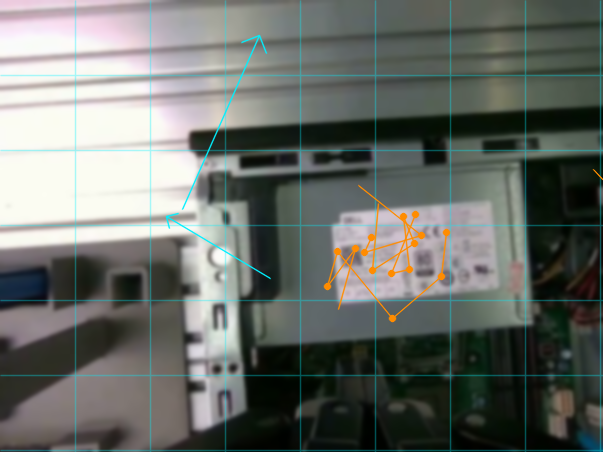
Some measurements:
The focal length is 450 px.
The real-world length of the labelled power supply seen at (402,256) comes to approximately 13.7 centimeters.
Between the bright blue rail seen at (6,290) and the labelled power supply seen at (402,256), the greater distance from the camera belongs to the bright blue rail.
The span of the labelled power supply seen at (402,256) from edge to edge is 9.1 centimeters.
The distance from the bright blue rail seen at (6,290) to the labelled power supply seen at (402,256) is 25.7 centimeters.
